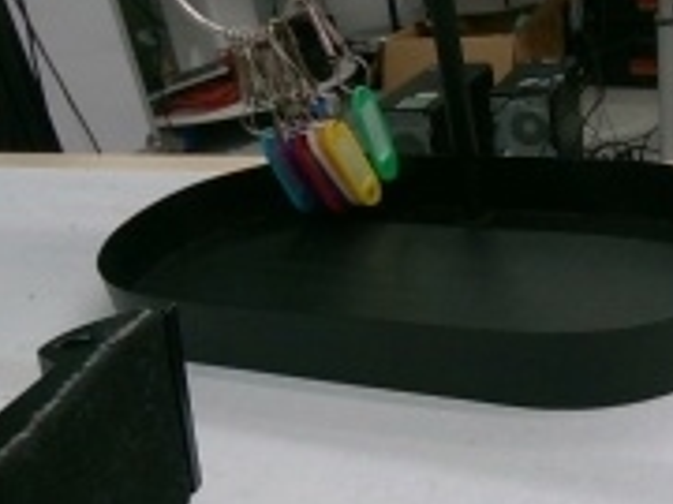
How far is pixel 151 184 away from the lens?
0.573 metres

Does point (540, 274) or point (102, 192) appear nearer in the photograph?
point (540, 274)

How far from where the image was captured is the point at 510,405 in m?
0.268

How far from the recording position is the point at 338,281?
1.243 feet

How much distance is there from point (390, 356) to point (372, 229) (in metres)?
0.151

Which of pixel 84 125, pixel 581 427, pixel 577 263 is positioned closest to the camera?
pixel 581 427

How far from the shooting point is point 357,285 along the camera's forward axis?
373mm

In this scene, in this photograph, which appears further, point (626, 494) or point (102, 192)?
point (102, 192)

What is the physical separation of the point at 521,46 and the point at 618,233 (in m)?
2.398

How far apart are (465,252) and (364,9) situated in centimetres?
331.1

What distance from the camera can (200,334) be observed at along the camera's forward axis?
0.330 meters

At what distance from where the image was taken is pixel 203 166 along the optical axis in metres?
0.596

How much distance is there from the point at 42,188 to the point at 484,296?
380 millimetres

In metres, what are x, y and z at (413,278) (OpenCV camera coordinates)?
(0.036, 0.012, 0.369)

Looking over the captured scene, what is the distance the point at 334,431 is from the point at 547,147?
64.37 inches

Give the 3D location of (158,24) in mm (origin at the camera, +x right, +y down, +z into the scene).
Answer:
(-609, -807, 3109)

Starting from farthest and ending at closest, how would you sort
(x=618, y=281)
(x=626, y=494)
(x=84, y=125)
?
(x=84, y=125) → (x=618, y=281) → (x=626, y=494)

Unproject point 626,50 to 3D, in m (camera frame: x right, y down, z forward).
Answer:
(1.036, -0.728, 2.822)

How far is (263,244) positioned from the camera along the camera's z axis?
434 mm

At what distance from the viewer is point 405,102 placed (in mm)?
1790

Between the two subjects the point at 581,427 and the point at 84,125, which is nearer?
the point at 581,427

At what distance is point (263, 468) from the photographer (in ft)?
0.883

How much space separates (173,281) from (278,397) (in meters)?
0.126
